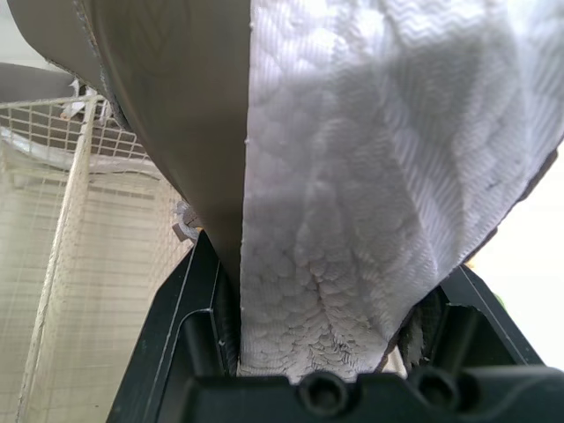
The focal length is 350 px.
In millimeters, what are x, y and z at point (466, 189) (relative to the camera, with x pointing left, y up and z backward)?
(-36, 4, -67)

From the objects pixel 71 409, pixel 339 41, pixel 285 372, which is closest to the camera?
pixel 339 41

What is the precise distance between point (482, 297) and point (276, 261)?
0.133ft

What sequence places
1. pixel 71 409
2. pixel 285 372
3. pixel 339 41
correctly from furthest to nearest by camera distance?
pixel 71 409 → pixel 285 372 → pixel 339 41

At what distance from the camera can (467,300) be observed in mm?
64

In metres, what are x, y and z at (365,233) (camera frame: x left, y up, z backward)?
(-0.015, -0.004, -0.062)

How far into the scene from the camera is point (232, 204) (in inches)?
2.44

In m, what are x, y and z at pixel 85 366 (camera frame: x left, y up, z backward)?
(0.167, -0.132, -0.290)

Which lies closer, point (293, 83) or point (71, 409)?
point (293, 83)

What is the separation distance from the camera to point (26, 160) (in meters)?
0.346

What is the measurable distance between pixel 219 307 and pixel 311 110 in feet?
0.132

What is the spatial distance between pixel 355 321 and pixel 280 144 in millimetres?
38

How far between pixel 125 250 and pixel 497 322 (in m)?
0.353

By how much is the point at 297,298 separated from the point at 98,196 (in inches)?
14.16

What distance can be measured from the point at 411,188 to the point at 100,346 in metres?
0.325

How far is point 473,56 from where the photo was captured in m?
0.055

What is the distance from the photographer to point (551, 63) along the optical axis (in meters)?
0.057

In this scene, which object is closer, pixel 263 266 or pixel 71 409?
pixel 263 266

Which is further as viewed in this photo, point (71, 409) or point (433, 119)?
point (71, 409)

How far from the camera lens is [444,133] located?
6.1 centimetres

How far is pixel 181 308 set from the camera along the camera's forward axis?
6.3 cm

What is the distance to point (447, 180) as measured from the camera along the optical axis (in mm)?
66

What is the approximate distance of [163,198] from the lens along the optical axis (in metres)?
0.398
